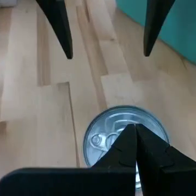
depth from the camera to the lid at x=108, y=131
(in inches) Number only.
7.1

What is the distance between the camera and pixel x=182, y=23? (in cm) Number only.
22.3

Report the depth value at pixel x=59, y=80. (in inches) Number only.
10.0

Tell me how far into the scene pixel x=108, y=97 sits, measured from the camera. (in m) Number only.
0.236

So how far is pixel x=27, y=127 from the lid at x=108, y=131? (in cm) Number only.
10.1

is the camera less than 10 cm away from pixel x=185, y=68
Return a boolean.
false

